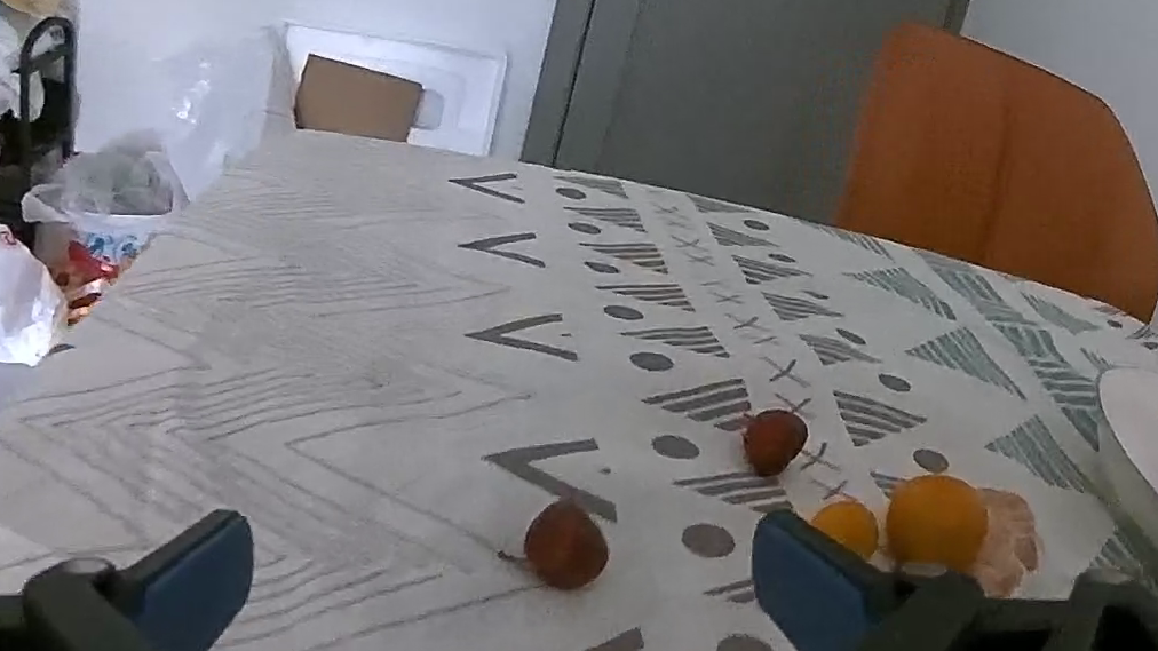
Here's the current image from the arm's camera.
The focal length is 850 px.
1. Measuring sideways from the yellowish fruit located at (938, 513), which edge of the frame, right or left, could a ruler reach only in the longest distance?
Left.
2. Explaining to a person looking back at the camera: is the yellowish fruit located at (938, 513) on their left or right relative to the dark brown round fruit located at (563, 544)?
Left.
